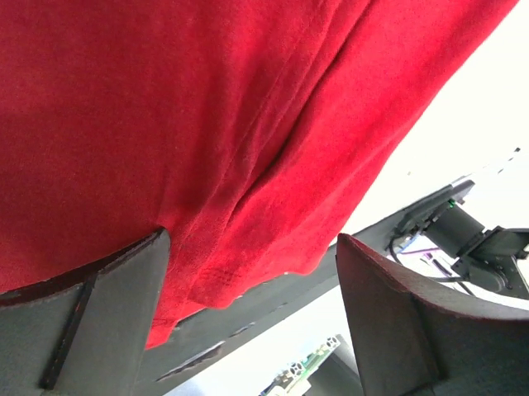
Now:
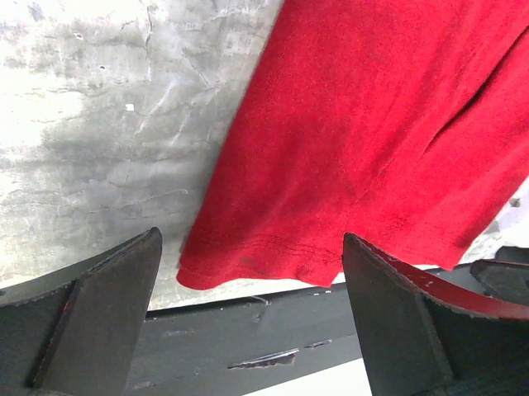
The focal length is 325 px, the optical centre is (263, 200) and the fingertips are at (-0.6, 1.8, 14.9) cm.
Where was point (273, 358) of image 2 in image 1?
[200, 356]
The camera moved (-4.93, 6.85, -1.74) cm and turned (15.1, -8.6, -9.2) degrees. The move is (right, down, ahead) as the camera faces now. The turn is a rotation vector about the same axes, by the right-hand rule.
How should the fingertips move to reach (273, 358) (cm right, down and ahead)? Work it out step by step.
Match in image 1: (200, 356)
Lens distortion: small
Without the rotation = (200, 356) rotated by (-15.1, 8.6, 9.2) degrees = (208, 462)
Disparity in y = 462 - 358 = 104 px
Pixels from centre = 462 - 200 = 262 px
Depth = (focal length × move down - pixels from centre × move ahead) / disparity = (325 × 6.85 - 262 × (-1.74)) / 104 = (2226.25 - (-455.88)) / 104 = 2682.13 / 104 = 25.8 cm
Right of the camera ≈ 0.8 cm
Down from the camera ≈ 12.8 cm
Offset = (right, down, depth) - fingertips = (0.8, 12.8, 25.8) - (-0.6, 1.8, 14.9) = (1.4, 11.0, 10.9) cm
Would closing now pinch that exact spot? no
